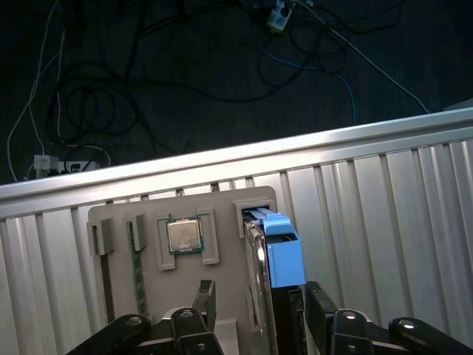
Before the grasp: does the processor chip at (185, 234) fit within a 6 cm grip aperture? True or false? true
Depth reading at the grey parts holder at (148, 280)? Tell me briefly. 32 cm or so.
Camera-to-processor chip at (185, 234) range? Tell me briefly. About 31 cm.
